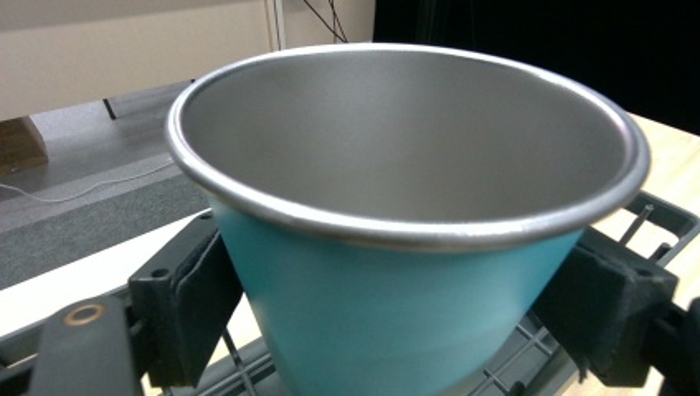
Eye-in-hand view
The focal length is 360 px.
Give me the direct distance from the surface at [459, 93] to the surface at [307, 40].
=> ~5.6 feet
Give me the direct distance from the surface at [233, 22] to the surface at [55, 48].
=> ~2.0 feet
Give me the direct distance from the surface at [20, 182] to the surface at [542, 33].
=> ~6.4 feet
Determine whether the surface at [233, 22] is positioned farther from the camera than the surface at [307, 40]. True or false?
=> false
